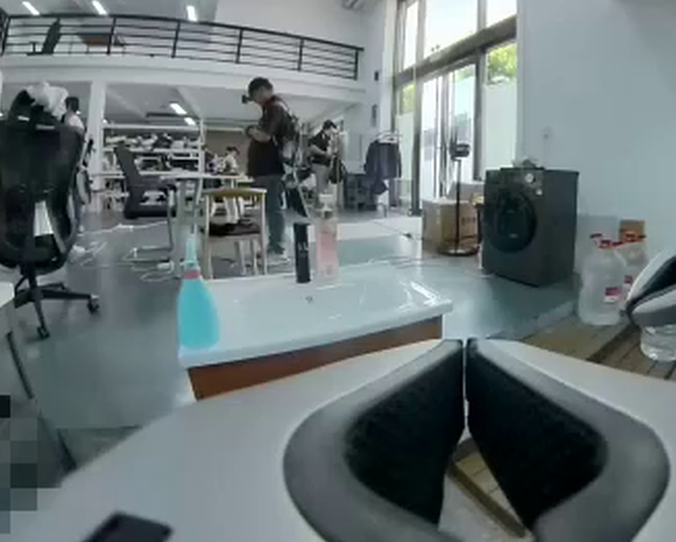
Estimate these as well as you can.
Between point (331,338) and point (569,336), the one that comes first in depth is point (331,338).
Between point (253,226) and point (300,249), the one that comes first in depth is point (300,249).
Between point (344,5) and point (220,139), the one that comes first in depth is point (344,5).
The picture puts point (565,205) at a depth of 6 ft.
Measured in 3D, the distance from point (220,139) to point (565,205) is 25 ft.
